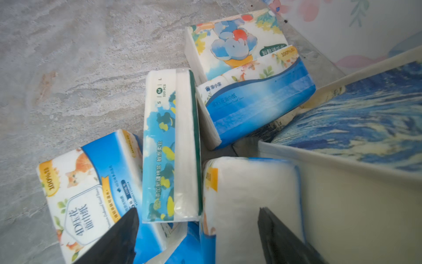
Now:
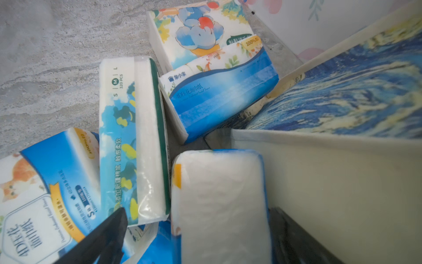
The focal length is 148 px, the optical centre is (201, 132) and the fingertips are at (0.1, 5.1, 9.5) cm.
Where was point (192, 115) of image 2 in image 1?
[226, 123]
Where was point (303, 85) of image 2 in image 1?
[341, 100]
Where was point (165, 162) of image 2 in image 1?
[199, 165]
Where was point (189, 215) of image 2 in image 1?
[224, 217]
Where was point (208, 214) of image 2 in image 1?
[242, 219]
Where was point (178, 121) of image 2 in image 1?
[213, 128]
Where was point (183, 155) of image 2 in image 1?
[220, 160]
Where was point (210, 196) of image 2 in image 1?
[244, 201]
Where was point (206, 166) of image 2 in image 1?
[241, 173]
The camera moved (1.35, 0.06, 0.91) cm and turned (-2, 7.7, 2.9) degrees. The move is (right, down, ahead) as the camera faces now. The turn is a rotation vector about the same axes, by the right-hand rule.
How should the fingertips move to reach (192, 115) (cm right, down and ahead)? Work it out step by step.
Same point in image 1: (226, 123)
Lens distortion: small
Without the rotation = (226, 123) rotated by (2, -7.7, -2.9) degrees = (205, 117)
Parallax in x = 205 − 192 = 13 px
Pixels from centre = 205 − 201 = 4 px
Depth = (focal length × move right − pixels from centre × move ahead) / parallax = (148 × 1.35 − 4 × 0.91) / 13 = (199.8 − 3.64) / 13 = 196.16 / 13 = 15.1 cm
Right of the camera ≈ -1.0 cm
Down from the camera ≈ -1.6 cm
Offset = (right, down, depth) − fingertips = (-1.0, -1.6, 15.1) − (0.1, 5.1, 9.5) = (-1.1, -6.7, 5.6) cm
Between the fingers? no
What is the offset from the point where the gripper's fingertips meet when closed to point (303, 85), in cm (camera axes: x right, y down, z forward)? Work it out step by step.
Same point in image 1: (341, 100)
Lens distortion: small
Without the rotation = (341, 100) rotated by (2, -7.7, -2.9) degrees = (307, 92)
Parallax in y = 92 − 85 = 7 px, too small to triangulate
Depth by eye ≈ 16.2 cm
Right of the camera ≈ 11.2 cm
Down from the camera ≈ -4.8 cm
Offset = (right, down, depth) − fingertips = (11.2, -4.8, 16.2) − (0.1, 5.1, 9.5) = (11.1, -9.9, 6.7) cm
Between the fingers? no
